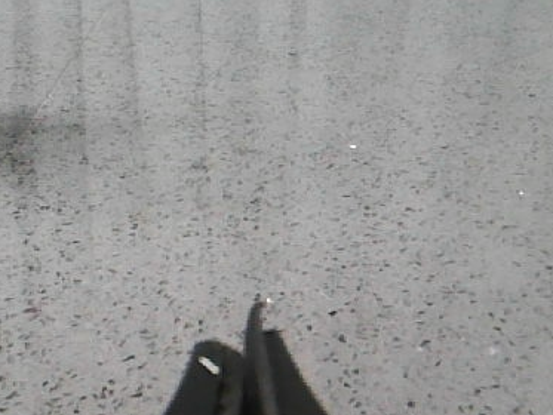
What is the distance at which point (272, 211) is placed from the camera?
0.894ft

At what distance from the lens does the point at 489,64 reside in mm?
396

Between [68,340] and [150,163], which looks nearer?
[68,340]

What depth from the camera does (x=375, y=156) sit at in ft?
1.012

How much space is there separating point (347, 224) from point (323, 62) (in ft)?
0.518

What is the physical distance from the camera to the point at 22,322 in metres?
0.218

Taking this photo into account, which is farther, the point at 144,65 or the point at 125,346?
the point at 144,65

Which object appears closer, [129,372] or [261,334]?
[261,334]

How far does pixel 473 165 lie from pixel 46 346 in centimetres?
18.3

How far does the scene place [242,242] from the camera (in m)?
0.255

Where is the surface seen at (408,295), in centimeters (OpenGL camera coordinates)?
(4.1, -2.7, -23.1)

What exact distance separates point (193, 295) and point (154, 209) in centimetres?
5.4

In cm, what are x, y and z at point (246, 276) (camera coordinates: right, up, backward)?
(-1.0, -2.3, -23.8)

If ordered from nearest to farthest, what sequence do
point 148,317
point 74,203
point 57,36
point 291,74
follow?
point 148,317, point 74,203, point 291,74, point 57,36

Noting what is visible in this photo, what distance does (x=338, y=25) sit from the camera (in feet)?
1.480

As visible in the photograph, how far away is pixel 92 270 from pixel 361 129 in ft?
0.476

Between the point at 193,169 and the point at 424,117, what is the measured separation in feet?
0.372

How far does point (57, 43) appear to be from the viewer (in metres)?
0.427

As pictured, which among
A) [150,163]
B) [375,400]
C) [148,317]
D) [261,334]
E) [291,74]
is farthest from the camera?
[291,74]

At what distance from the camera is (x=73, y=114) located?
343mm

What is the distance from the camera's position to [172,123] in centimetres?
33.6

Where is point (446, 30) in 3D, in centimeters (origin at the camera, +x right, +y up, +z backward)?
(10.1, 10.5, -44.2)

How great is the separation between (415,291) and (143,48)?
0.252 metres
